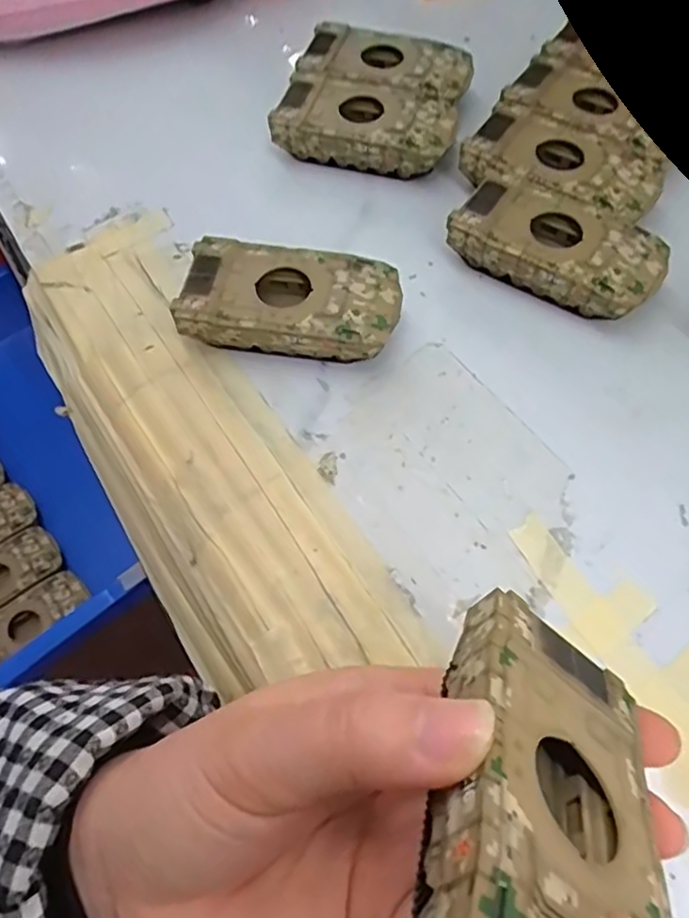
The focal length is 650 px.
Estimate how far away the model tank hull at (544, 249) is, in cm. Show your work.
Opposite edges: (459, 207), (656, 292)
True span ≈ 10.3 cm
Span in the image = sqrt((656 - 459)^2 + (292 - 207)^2) = 215 px
Depth = focal length * true span / span in the image = 650 * 10.3 / 215 = 31.1 cm
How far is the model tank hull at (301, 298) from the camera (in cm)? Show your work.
Opposite edges: (182, 288), (399, 317)
True span ≈ 10.1 cm
Span in the image = sqrt((399 - 182)^2 + (317 - 288)^2) = 219 px
Depth = focal length * true span / span in the image = 650 * 10.1 / 219 = 30.0 cm
